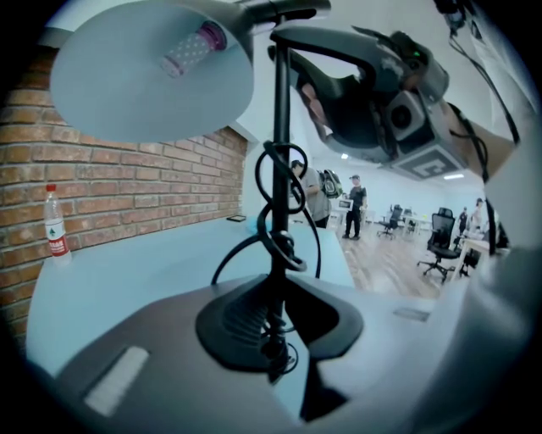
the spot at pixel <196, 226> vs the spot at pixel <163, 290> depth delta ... 45.1 cm
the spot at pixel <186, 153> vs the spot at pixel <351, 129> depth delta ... 49.5 cm
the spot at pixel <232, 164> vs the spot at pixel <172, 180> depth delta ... 42.3 cm
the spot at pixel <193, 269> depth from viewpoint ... 30.3 cm
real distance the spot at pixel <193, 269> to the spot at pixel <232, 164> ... 85.7 cm
